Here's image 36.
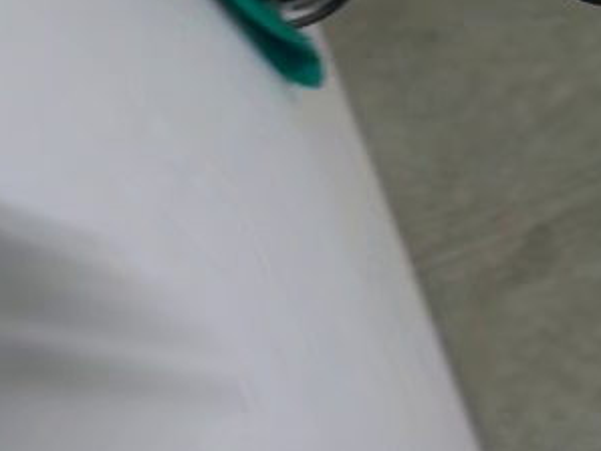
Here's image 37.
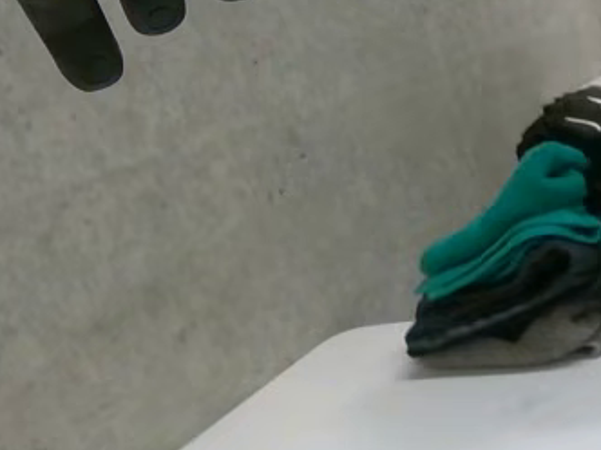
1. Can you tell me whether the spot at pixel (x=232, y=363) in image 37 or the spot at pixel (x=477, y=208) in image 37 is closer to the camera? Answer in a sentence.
Weighing the spot at pixel (x=232, y=363) in image 37 against the spot at pixel (x=477, y=208) in image 37 for camera distance, the nearer is the spot at pixel (x=232, y=363) in image 37.
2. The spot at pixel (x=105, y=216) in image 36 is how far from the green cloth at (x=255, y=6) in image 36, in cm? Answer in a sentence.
The distance of the green cloth at (x=255, y=6) in image 36 from the spot at pixel (x=105, y=216) in image 36 is about 28.4 cm.
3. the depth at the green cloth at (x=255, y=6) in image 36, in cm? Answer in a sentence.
Judging by eye, the green cloth at (x=255, y=6) in image 36 is 55.3 cm from the camera.
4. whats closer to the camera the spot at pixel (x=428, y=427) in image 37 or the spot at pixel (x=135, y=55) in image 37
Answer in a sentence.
Of the two, the spot at pixel (x=428, y=427) in image 37 and the spot at pixel (x=135, y=55) in image 37, the one nearest the camera is the spot at pixel (x=428, y=427) in image 37.
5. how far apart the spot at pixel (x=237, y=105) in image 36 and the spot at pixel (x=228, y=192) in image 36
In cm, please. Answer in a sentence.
Measured in 3D, the distance from the spot at pixel (x=237, y=105) in image 36 to the spot at pixel (x=228, y=192) in image 36 is 9.2 cm.
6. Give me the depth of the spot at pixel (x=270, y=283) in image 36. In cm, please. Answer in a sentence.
The range from the camera to the spot at pixel (x=270, y=283) in image 36 is 43.0 cm.
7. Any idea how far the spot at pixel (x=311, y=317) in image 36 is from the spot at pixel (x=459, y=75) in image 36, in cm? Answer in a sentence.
distance from the spot at pixel (x=311, y=317) in image 36 to the spot at pixel (x=459, y=75) in image 36 is roughly 39.0 cm
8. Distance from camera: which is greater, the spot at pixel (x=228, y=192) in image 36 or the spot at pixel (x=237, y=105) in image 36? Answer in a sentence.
Of the two, the spot at pixel (x=228, y=192) in image 36 and the spot at pixel (x=237, y=105) in image 36, the farther is the spot at pixel (x=237, y=105) in image 36.
